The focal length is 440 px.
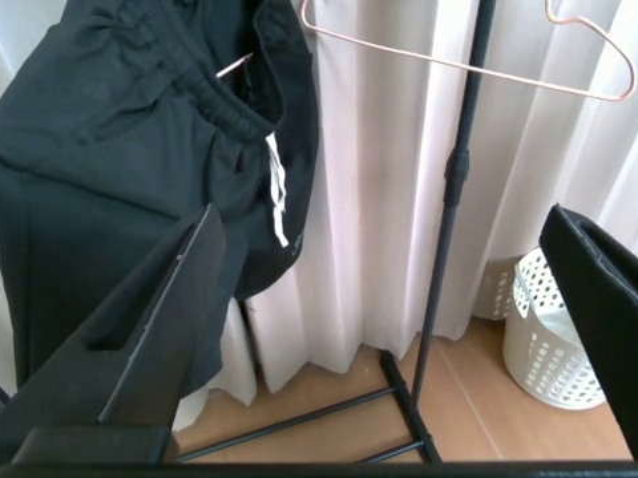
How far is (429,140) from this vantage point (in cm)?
83.0

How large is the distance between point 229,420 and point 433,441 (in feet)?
1.873

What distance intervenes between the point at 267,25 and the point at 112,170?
0.925 feet

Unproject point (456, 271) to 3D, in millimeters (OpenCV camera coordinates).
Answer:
(380, 90, 1179)

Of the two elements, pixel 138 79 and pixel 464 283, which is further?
pixel 464 283

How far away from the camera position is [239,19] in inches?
20.69

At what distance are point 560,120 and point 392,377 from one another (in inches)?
32.78

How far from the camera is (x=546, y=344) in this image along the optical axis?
1.032 metres

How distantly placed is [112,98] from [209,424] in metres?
1.079

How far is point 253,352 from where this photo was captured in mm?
1124

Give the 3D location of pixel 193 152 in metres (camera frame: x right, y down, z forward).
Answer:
(-0.125, -0.087, 0.449)

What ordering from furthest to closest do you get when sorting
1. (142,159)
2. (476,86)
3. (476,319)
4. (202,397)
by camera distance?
(476,319) → (202,397) → (476,86) → (142,159)

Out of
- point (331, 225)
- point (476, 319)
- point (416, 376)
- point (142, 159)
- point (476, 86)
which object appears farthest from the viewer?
point (476, 319)

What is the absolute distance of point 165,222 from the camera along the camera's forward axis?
45.5cm

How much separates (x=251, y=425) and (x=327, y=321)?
377mm

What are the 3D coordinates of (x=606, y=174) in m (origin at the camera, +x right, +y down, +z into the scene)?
(0.746, -0.168, 1.069)

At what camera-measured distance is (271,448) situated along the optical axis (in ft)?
3.857

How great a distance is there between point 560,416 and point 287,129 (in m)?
1.136

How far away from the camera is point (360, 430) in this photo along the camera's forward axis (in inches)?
47.17

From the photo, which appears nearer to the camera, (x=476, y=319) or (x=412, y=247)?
(x=412, y=247)

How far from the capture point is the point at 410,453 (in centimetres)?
113.2

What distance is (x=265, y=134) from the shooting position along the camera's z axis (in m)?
0.492

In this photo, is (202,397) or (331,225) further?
(202,397)
